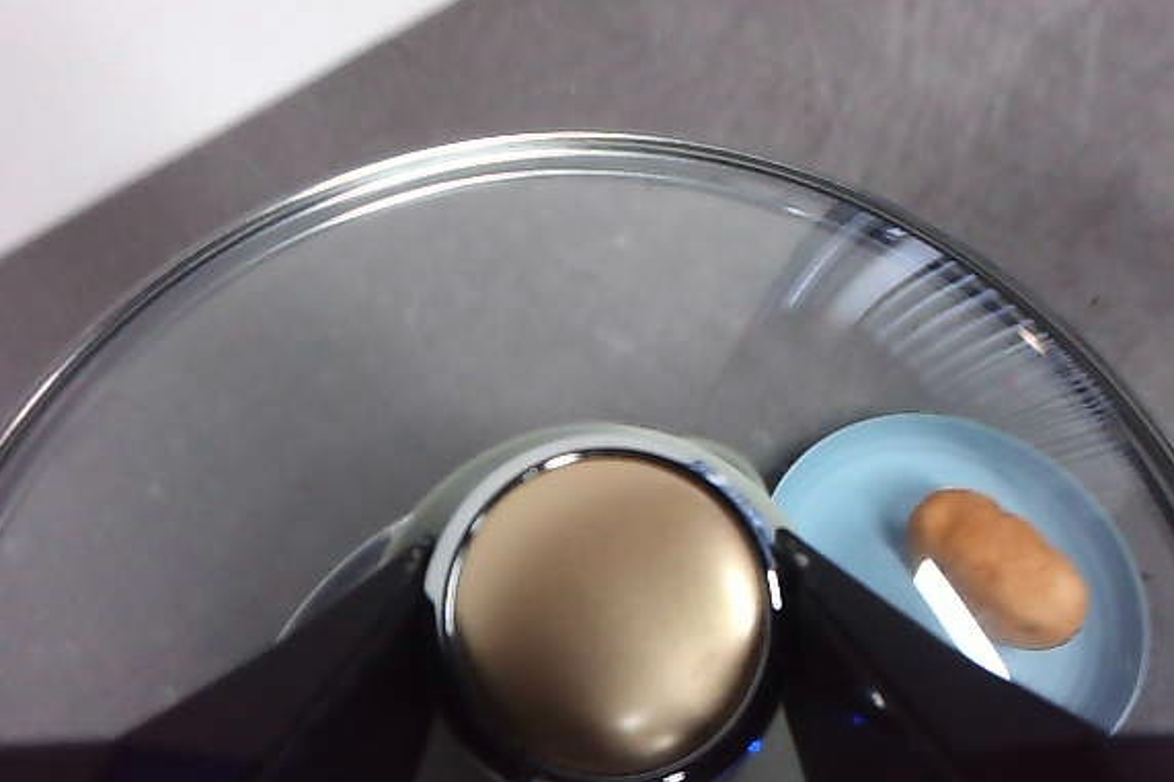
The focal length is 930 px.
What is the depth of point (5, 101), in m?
0.58
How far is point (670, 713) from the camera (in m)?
0.10
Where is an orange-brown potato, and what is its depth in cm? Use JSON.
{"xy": [1027, 594], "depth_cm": 45.1}
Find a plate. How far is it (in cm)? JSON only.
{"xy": [848, 495], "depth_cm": 53.6}
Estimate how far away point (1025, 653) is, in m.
0.48
